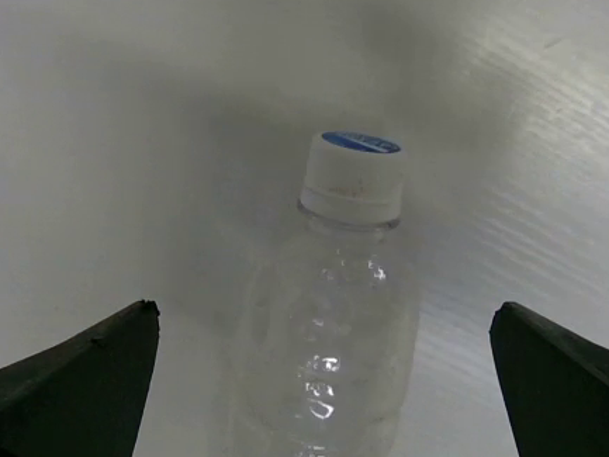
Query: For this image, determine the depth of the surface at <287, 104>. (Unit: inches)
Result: 8.0 inches
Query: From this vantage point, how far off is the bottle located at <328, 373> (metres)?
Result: 0.234 metres
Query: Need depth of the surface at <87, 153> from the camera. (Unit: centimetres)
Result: 22.4 centimetres
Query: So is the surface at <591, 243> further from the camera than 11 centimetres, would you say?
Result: yes
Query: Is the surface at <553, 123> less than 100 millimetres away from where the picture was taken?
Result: no
